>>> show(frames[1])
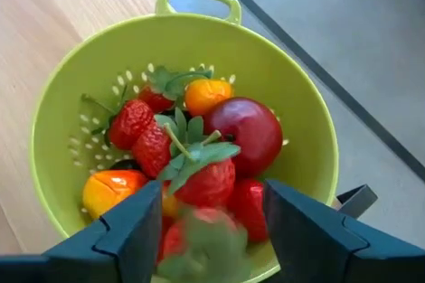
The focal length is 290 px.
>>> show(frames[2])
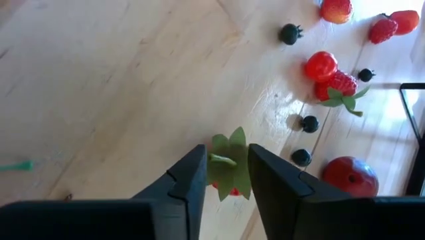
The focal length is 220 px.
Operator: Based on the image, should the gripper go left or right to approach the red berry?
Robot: Right.
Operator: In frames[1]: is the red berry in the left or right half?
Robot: Left.
